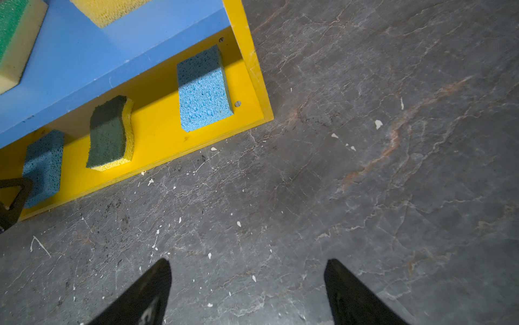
- whats the distance to the wavy sponge at <110, 152> from the gripper fingers
(in cm)
- 28.4 centimetres
- gripper has to go right for the light blue sponge at <204, 97>?
- no
- To have my jaws aim straight at the light blue sponge at <204, 97>, which way in my camera view: up or down?
- up
